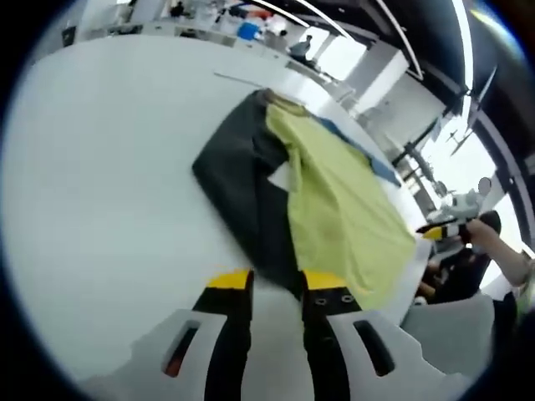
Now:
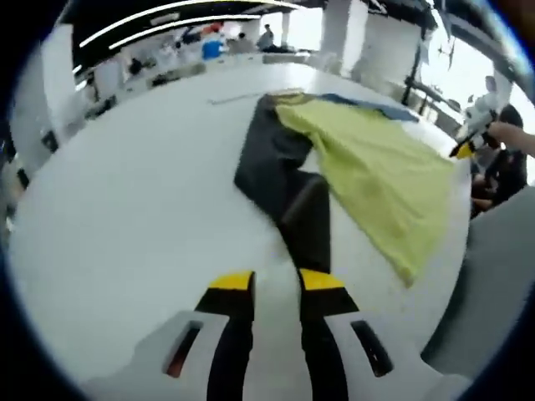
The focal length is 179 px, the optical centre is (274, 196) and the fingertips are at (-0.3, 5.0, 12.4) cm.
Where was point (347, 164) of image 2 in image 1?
[317, 195]
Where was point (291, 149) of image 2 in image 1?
[266, 152]
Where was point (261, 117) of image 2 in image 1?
[249, 107]
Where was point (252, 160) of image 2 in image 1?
[223, 146]
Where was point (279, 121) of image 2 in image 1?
[265, 119]
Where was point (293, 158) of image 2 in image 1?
[268, 163]
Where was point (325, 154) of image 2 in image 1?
[299, 175]
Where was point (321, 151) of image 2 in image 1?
[295, 169]
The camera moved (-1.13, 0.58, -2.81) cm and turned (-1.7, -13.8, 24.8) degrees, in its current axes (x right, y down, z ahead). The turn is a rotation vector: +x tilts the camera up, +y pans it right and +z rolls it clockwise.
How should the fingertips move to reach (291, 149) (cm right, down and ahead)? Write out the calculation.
Same point in image 1: (266, 152)
Lens distortion: small
Corrected for the turn = (266, 152) rotated by (1.7, 13.8, -24.8) degrees = (289, 144)
Shift in y = 144 - 149 = -5 px, too small to triangulate
Depth by eye ≈ 23.1 cm
Right of the camera ≈ 2.2 cm
Down from the camera ≈ -6.3 cm
From the fingertips = (right, down, depth) - fingertips = (2.2, -6.3, 23.1) - (-0.3, 5.0, 12.4) = (2.5, -11.3, 10.7) cm
If I closed now, would that point be between the fingertips? no
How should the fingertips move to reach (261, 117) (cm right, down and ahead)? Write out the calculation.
Same point in image 1: (249, 107)
Lens distortion: small
Corrected for the turn = (249, 107) rotated by (1.7, 13.8, -24.8) degrees = (255, 113)
Shift in x = 255 - 261 = -6 px, too small to triangulate
Depth by eye ≈ 29.1 cm
Right of the camera ≈ -2.4 cm
Down from the camera ≈ -13.9 cm
From the fingertips = (right, down, depth) - fingertips = (-2.4, -13.9, 29.1) - (-0.3, 5.0, 12.4) = (-2.1, -18.9, 16.7) cm
If I closed now, would that point be between the fingertips? no
